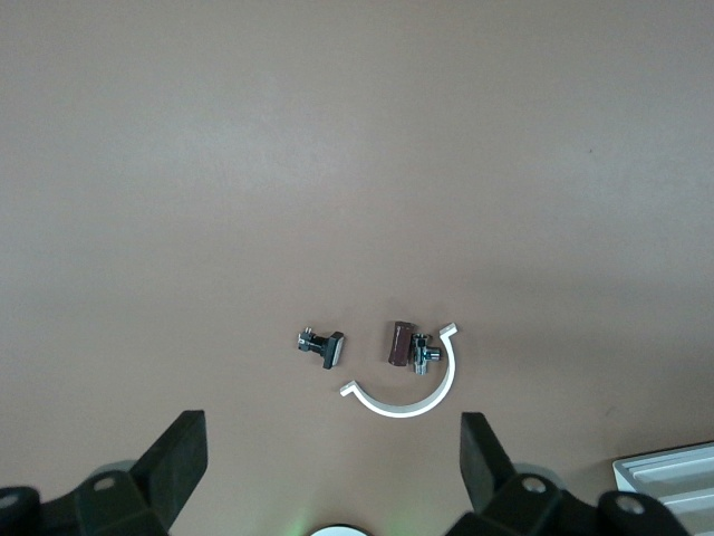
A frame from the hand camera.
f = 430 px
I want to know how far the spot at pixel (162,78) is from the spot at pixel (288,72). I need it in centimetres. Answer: Close to 18.5 cm.
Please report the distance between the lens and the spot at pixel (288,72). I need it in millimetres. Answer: The depth is 603 mm.
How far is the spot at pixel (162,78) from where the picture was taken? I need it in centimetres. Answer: The depth is 61.8 cm.
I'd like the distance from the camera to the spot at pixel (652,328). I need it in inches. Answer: About 24.4 in.
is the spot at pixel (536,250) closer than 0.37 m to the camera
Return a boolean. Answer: False
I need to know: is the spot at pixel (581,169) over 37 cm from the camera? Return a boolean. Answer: True
